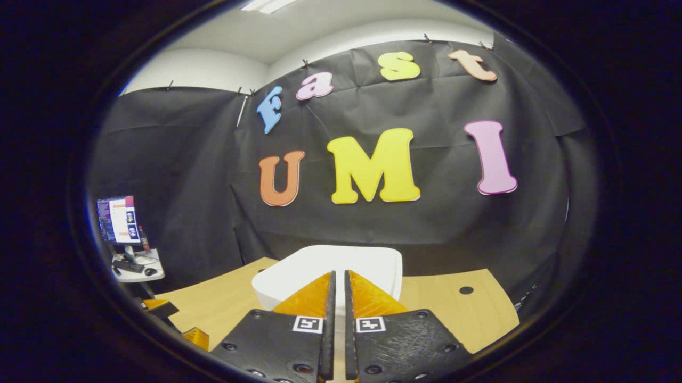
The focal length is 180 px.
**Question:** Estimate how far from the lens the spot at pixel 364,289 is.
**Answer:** 11.1 cm

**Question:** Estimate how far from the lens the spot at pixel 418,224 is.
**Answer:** 55.5 cm

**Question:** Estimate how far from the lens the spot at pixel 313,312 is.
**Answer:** 7.7 cm

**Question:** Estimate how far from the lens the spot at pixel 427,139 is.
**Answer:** 52.5 cm

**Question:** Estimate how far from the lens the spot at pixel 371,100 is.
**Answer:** 61.2 cm

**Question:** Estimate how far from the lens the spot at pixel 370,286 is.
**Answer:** 11.4 cm

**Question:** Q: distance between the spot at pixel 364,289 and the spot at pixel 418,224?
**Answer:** 51.0 cm

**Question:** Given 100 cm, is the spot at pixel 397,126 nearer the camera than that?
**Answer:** yes

